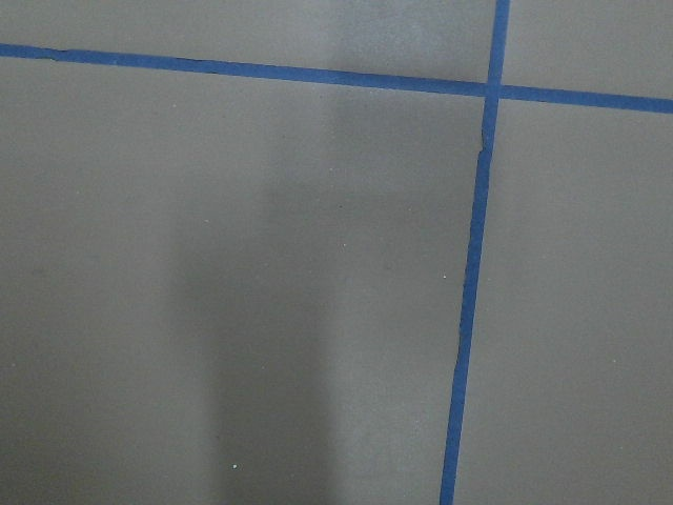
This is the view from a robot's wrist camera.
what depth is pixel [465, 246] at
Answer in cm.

36.7 cm

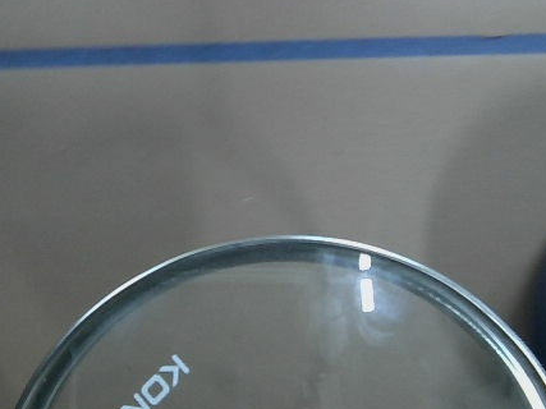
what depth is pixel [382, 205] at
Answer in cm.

29.6 cm

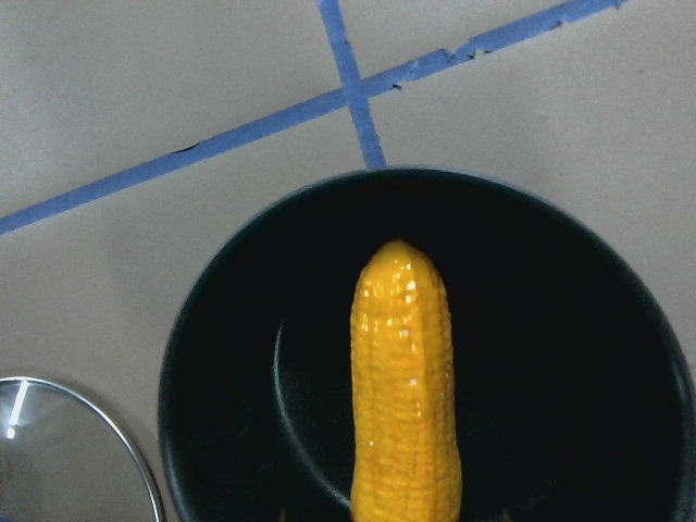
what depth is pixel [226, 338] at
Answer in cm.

22.4 cm

